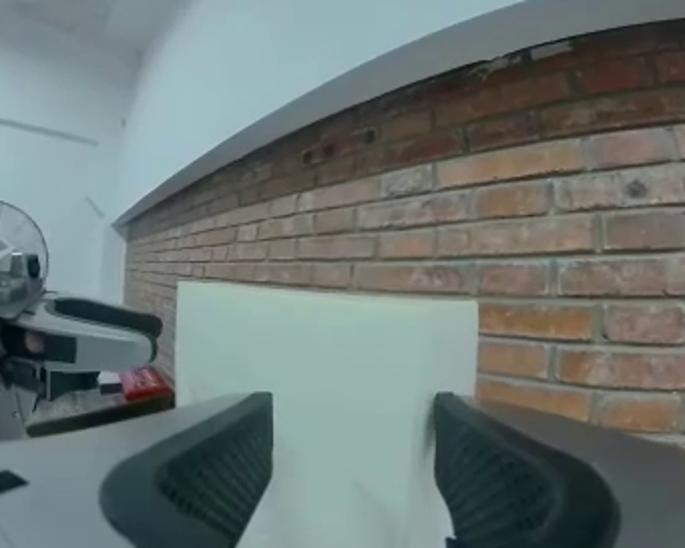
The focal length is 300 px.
Is the spot at pixel (x=573, y=308) or the spot at pixel (x=147, y=276) the nearer one? Answer in a sentence.

Comparing the spot at pixel (x=573, y=308) with the spot at pixel (x=147, y=276), the nearer to the camera is the spot at pixel (x=573, y=308).

Is the spot at pixel (x=561, y=336) or the spot at pixel (x=89, y=159) the nearer one? Answer in a sentence.

Comparing the spot at pixel (x=561, y=336) with the spot at pixel (x=89, y=159), the nearer to the camera is the spot at pixel (x=561, y=336).

Is the spot at pixel (x=511, y=85) or the spot at pixel (x=67, y=276) the nearer one? Answer in a sentence.

Comparing the spot at pixel (x=511, y=85) with the spot at pixel (x=67, y=276), the nearer to the camera is the spot at pixel (x=511, y=85).

Is distance camera to the spot at pixel (x=358, y=434) smaller than 8 cm? Answer yes or no.

No

Find the distance between the spot at pixel (x=511, y=85) and the spot at pixel (x=573, y=308). No need to be exact. Answer in a sentence.

Measured point to point, the spot at pixel (x=511, y=85) and the spot at pixel (x=573, y=308) are 36 cm apart.

